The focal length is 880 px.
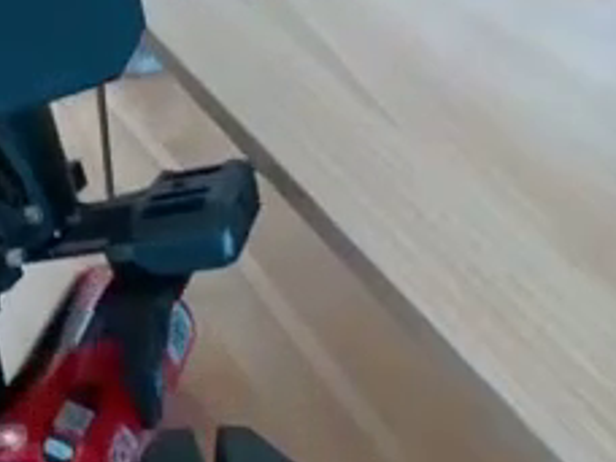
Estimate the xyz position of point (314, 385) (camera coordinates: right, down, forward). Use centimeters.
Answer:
(0.2, 7.4, 42.6)

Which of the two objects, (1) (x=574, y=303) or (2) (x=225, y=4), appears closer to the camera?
(1) (x=574, y=303)

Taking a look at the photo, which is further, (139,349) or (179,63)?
(179,63)

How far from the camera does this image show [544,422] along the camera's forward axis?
8.90 inches

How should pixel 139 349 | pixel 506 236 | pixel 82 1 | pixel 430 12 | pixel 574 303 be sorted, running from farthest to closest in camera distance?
1. pixel 430 12
2. pixel 139 349
3. pixel 506 236
4. pixel 574 303
5. pixel 82 1

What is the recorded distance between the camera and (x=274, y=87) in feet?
1.16

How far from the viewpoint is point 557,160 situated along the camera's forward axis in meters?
0.32

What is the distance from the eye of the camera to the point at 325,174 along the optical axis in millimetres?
308

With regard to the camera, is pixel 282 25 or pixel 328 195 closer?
pixel 328 195

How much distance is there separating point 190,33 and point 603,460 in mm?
253

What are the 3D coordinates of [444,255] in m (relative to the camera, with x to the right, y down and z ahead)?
(0.039, 0.008, 0.277)

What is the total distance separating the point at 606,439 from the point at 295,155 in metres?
0.14

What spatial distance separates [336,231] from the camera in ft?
0.94

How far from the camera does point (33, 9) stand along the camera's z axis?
0.22 m

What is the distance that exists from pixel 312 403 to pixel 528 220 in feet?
0.53

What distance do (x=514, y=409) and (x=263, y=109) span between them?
0.519 ft

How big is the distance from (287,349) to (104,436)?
0.521 feet

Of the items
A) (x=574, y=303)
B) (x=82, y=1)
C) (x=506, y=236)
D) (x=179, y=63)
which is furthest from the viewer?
(x=179, y=63)

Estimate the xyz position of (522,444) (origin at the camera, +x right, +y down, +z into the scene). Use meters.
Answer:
(0.051, 0.053, 0.228)

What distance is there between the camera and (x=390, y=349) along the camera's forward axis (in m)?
0.45

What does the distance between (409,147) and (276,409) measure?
15.0 cm

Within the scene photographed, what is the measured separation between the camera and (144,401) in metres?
0.31

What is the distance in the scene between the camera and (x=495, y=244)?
0.28 m
